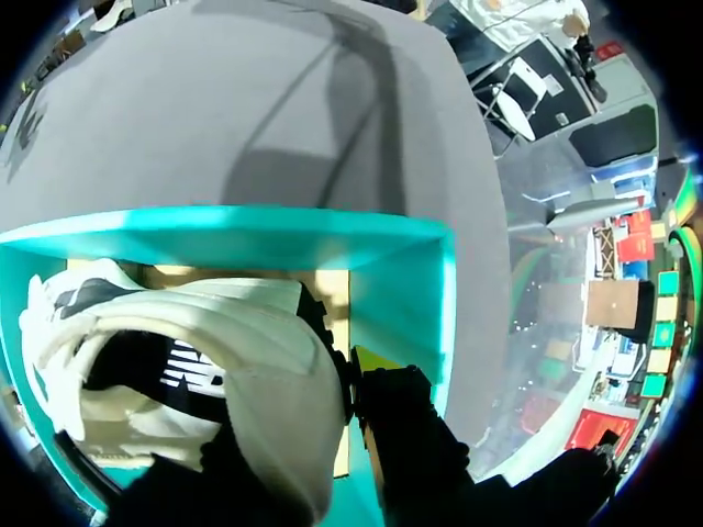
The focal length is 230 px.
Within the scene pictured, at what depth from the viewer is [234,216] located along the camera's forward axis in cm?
7.5

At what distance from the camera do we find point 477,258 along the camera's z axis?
28.9 centimetres

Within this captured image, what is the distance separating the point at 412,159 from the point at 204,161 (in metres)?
0.24

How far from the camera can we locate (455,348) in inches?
10.60

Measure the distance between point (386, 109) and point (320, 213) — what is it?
26.9 centimetres

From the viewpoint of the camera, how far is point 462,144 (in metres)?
0.30

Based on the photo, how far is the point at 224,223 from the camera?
74mm

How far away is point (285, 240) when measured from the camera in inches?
3.94

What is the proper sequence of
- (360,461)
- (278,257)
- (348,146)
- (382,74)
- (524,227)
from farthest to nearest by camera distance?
(524,227)
(382,74)
(348,146)
(360,461)
(278,257)

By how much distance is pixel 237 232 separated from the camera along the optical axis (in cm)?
8.1

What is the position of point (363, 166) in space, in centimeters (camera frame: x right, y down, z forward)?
(2.2, -10.8, 24.5)

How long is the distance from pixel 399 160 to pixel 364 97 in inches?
4.16

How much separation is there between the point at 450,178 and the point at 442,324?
25.8 centimetres

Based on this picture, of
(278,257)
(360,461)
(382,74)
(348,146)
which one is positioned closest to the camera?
(278,257)

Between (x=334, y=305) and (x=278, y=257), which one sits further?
(x=334, y=305)

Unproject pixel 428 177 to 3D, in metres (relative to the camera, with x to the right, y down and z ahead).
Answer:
(0.110, -0.110, 0.272)

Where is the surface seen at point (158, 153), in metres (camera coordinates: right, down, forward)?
(-0.209, -0.124, 0.178)

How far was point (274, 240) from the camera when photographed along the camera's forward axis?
100mm

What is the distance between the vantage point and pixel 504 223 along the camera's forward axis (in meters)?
0.32

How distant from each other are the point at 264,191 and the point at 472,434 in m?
0.49

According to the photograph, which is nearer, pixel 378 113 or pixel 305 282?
pixel 305 282

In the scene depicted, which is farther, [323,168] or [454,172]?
[454,172]

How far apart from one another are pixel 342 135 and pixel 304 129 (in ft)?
0.14
